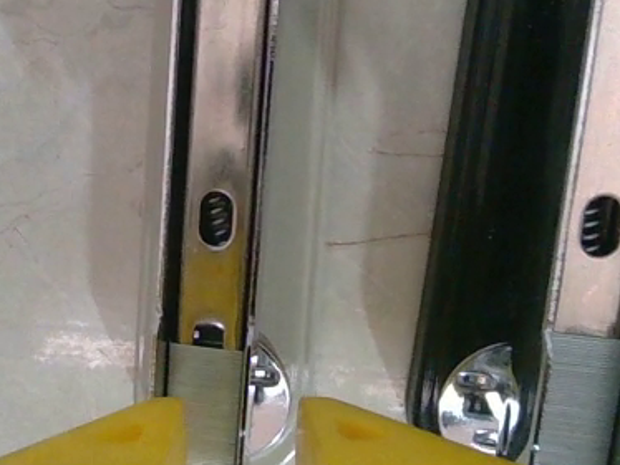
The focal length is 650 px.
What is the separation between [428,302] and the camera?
128mm

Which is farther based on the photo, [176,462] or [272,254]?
[272,254]

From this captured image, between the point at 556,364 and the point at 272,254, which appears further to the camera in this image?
the point at 272,254

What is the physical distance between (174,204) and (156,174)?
3.1 centimetres

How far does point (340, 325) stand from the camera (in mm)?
134

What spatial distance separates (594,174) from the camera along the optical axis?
0.10m

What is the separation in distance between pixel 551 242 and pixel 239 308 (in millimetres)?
48

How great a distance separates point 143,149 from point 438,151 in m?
0.06

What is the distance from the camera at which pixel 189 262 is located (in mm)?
101

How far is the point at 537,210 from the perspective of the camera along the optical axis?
10.8cm

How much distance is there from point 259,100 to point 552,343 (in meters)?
0.06

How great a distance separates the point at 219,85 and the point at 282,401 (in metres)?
0.07

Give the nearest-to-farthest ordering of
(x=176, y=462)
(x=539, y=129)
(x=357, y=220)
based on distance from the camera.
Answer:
(x=176, y=462)
(x=539, y=129)
(x=357, y=220)

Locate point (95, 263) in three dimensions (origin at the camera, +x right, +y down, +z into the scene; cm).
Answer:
(-4.5, 0.7, 13.3)

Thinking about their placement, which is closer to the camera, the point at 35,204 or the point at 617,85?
the point at 617,85

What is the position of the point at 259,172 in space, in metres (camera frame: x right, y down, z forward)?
(-0.008, -0.009, 0.098)

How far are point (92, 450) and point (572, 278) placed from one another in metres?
0.07

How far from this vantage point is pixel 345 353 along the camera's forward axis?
0.14m

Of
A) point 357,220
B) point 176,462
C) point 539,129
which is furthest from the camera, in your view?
point 357,220

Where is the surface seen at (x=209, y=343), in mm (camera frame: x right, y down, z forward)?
(-16, 17, 103)

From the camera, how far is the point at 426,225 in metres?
0.13

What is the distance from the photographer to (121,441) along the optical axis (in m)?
0.08

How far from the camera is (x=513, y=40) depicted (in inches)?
4.38
